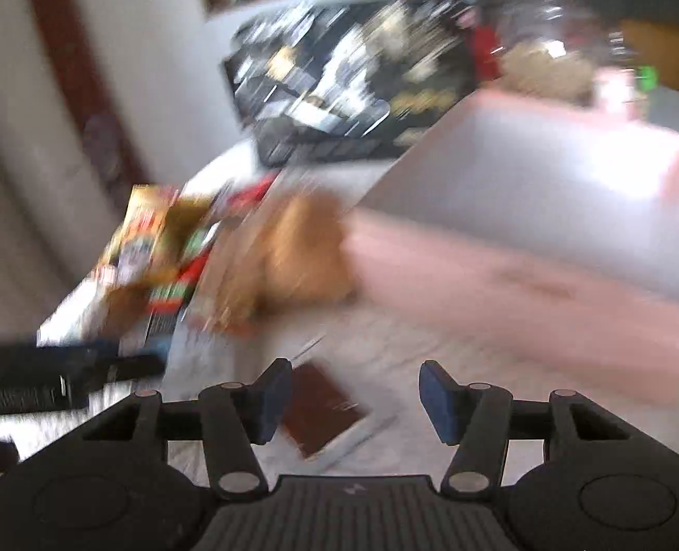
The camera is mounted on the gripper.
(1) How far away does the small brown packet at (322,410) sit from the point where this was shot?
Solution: about 19.3 cm
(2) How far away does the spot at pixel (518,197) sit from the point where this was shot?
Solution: about 28.1 cm
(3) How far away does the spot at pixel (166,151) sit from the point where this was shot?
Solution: about 147.0 cm
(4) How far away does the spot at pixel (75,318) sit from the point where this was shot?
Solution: about 30.3 cm
